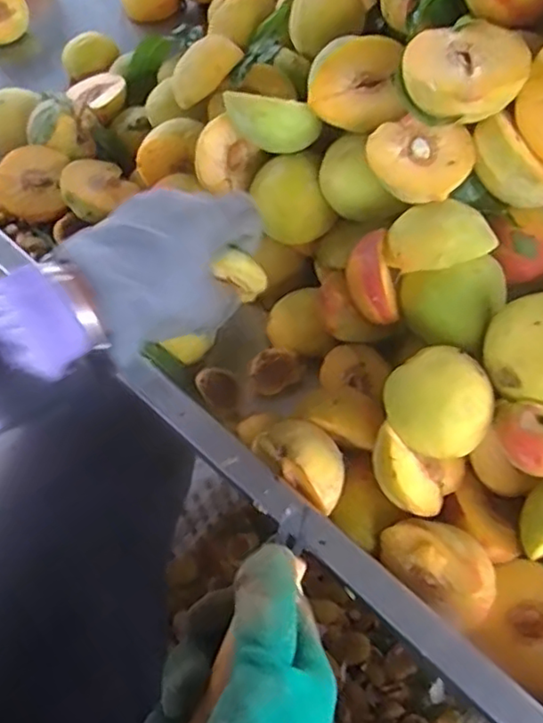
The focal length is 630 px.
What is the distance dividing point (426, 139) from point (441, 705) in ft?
1.659

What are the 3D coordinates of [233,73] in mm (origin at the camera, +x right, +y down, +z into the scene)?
(-28, -216, 468)

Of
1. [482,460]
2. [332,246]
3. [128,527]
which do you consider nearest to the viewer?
[482,460]

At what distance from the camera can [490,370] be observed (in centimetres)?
34.8

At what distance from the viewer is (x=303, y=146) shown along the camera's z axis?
0.438 m

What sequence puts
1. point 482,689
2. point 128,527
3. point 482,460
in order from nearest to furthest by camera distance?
point 482,689 < point 482,460 < point 128,527

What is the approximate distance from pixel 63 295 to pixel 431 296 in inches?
8.25

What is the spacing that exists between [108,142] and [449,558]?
1.450 ft

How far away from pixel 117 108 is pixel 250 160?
7.45 inches

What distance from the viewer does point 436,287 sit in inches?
14.71

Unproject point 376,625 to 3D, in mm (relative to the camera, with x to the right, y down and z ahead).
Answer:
(106, 268, 640)

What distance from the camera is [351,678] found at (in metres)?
0.587

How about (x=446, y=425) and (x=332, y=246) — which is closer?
(x=446, y=425)

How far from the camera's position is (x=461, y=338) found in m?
0.372

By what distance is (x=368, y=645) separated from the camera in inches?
23.59

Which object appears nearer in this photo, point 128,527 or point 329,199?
point 329,199

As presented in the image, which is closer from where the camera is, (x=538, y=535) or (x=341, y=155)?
(x=538, y=535)

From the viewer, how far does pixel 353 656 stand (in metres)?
0.593

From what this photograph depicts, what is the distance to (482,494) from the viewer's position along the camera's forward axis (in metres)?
0.379

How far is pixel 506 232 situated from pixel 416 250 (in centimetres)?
6.8

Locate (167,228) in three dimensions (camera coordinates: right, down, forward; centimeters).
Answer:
(-6.0, -7.6, 35.9)

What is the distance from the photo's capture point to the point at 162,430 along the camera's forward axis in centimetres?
49.3

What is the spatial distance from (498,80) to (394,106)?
0.075 metres
